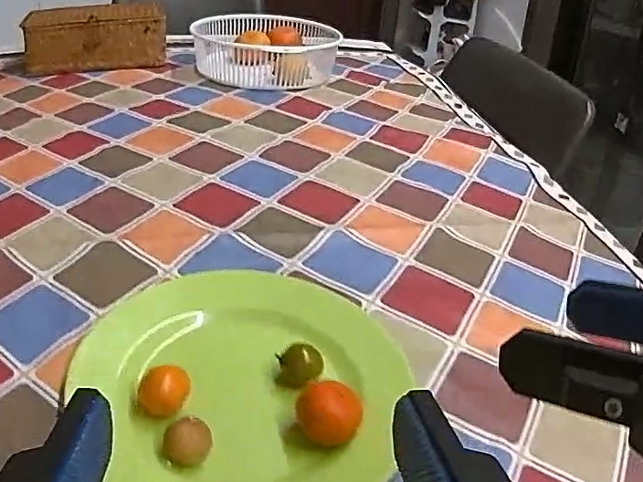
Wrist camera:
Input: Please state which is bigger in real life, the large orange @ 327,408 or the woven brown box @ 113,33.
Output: woven brown box
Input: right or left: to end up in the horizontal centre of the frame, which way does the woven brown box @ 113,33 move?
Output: right
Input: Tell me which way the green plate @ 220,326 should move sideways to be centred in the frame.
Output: right
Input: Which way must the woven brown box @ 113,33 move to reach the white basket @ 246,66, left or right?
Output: right
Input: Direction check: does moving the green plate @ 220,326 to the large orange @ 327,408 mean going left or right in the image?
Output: right
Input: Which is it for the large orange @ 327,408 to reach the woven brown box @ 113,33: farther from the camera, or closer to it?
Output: farther
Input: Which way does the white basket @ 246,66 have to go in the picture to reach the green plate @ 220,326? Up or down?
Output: down
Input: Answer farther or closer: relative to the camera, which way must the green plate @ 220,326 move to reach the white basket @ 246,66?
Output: farther
